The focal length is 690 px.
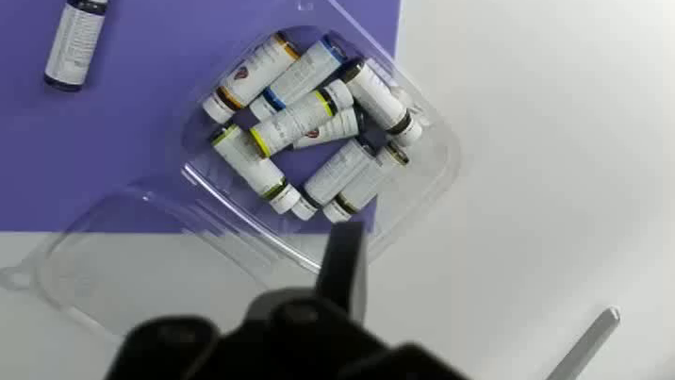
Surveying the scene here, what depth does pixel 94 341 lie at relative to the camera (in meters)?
0.596

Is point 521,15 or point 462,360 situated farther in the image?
point 462,360

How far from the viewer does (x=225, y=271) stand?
0.586 meters

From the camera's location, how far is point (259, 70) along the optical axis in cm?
49.8

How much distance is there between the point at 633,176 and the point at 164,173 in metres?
0.411

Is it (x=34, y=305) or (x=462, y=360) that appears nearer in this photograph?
(x=34, y=305)

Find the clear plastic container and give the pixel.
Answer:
(433, 155)

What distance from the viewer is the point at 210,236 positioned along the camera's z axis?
571mm

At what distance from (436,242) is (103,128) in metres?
0.284

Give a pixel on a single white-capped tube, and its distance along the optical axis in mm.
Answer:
(76, 40), 474 mm

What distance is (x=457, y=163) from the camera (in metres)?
0.580

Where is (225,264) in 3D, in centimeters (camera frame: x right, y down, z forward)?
(-9.0, 6.1, 58.4)

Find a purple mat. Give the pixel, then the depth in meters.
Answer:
(7,151), 0.522 meters

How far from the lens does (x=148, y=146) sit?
534 mm

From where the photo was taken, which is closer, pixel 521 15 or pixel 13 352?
pixel 521 15

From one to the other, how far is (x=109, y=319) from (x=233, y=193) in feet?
0.479

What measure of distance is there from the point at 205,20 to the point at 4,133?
160 millimetres

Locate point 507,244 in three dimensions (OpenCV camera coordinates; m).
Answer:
(0.156, 0.051, 0.623)

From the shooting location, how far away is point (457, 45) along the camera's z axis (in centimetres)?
53.5

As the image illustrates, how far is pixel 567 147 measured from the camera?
0.590 meters
